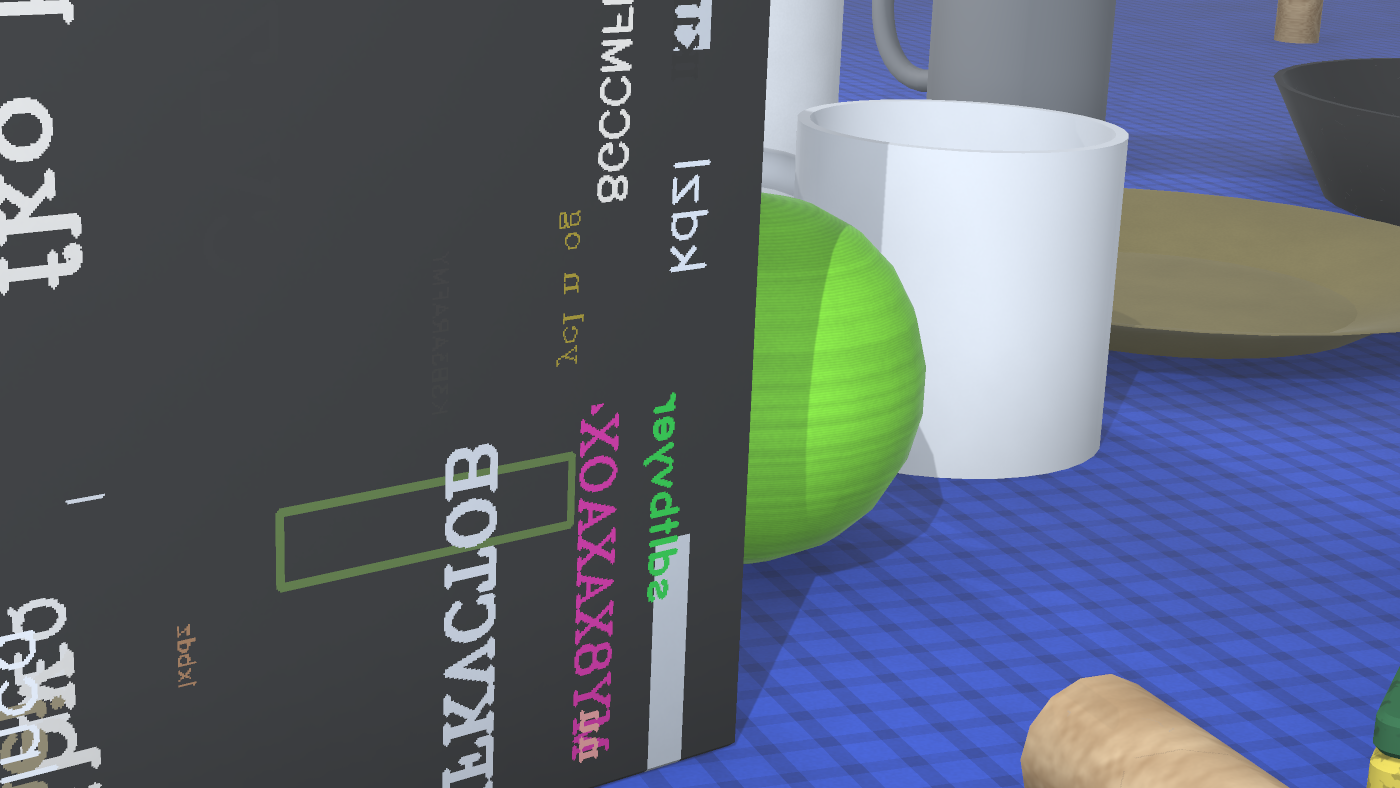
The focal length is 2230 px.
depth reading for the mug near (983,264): 50.9 cm
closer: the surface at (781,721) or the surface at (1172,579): the surface at (781,721)
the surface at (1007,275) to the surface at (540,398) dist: 20.3 cm
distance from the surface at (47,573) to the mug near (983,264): 27.1 cm
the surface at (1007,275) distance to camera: 51.0 cm
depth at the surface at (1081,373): 52.9 cm
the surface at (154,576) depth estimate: 29.8 cm
